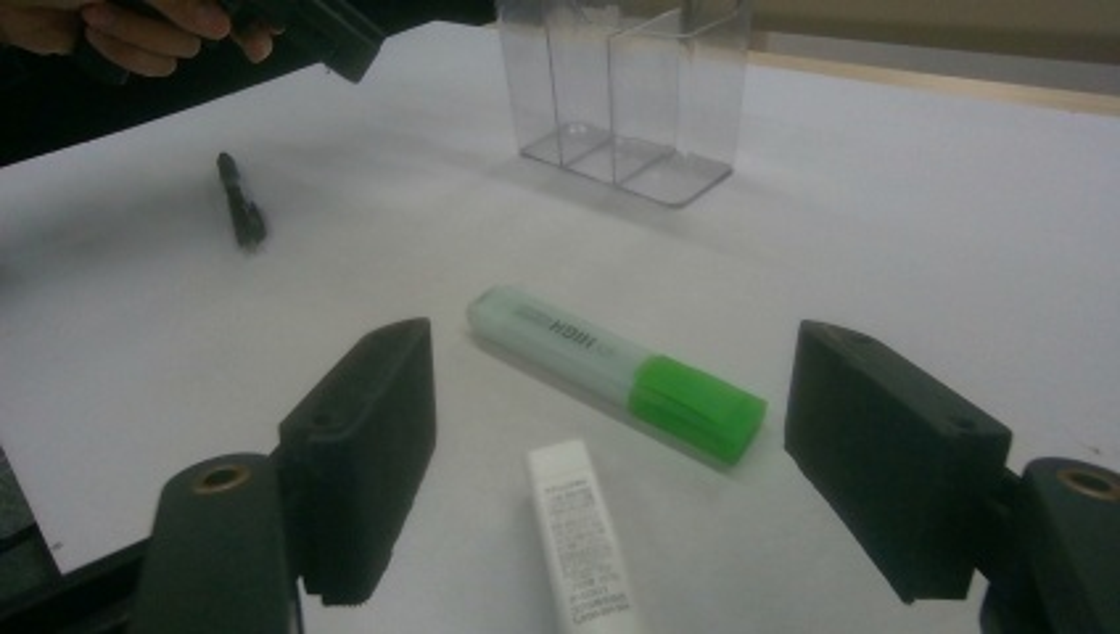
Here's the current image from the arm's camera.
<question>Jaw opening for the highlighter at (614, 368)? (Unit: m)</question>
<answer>0.022 metres.</answer>
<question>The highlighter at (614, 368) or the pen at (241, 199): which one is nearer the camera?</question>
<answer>The highlighter.</answer>
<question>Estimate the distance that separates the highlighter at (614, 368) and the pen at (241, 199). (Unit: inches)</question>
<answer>10.6 inches.</answer>
